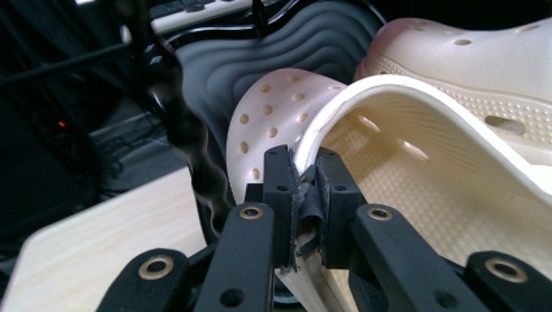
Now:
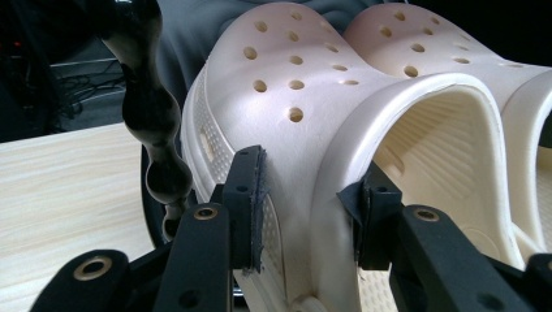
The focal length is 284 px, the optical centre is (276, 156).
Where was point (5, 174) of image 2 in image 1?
[87, 239]
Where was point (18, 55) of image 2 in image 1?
[64, 133]
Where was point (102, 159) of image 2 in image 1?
[157, 211]
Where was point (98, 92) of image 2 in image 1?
[132, 149]
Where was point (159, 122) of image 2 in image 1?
[215, 188]
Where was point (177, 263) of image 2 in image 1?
on the gripper
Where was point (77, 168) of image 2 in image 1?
[139, 223]
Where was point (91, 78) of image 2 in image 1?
[125, 138]
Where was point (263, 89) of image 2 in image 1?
[277, 136]
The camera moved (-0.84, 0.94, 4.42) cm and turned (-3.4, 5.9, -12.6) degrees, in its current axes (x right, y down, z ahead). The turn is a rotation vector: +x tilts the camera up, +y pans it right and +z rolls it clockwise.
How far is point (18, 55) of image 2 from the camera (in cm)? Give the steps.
In image 1: (64, 133)
Lens distortion: small
Corrected for the turn = (64, 133) rotated by (3.4, -5.9, 12.6) degrees = (25, 59)
Disparity in x = 25 - 18 = 7 px, too small to triangulate
Estimated depth: about 139.4 cm
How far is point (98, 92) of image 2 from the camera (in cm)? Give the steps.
In image 1: (132, 149)
Lens distortion: small
Corrected for the turn = (132, 149) rotated by (3.4, -5.9, 12.6) degrees = (100, 95)
Disparity in y = 95 - 92 = 3 px, too small to triangulate
Estimated depth: about 182.5 cm
